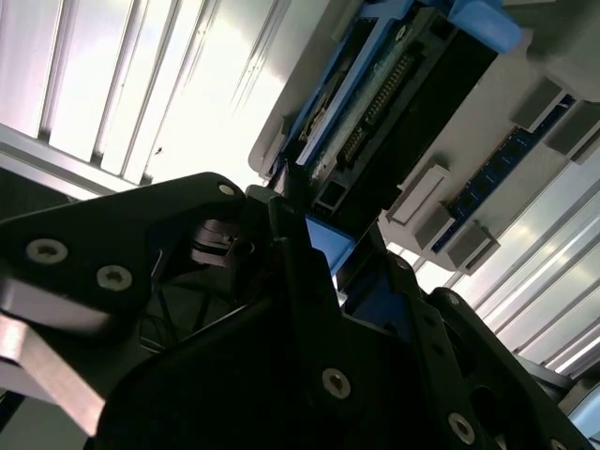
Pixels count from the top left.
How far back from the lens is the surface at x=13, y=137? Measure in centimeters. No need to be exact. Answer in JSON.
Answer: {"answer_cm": 28}
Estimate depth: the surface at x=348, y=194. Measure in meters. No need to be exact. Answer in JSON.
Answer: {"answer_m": 0.12}
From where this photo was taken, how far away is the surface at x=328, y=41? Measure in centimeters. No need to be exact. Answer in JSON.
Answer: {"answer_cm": 24}
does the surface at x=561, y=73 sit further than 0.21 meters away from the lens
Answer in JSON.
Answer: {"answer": false}
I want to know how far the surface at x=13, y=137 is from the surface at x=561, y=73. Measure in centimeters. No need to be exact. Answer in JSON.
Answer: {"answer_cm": 34}
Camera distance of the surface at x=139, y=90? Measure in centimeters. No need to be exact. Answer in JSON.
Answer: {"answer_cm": 26}
